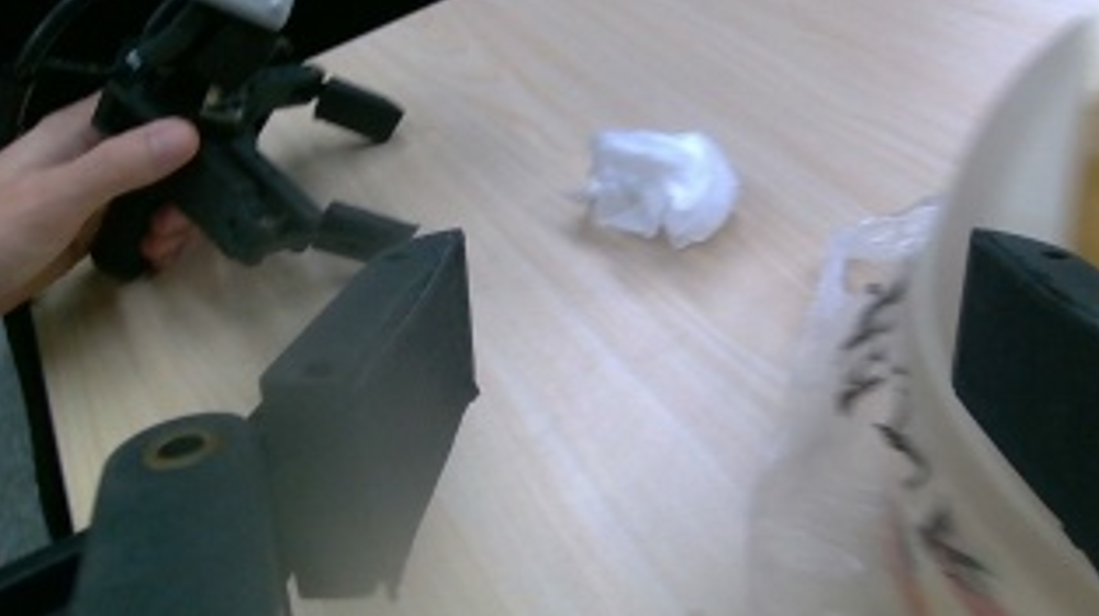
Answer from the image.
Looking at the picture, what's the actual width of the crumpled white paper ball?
Somewhere near 4.2 cm.
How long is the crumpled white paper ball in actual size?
My estimate is 6.1 cm.
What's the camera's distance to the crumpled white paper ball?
30.9 cm, roughly.
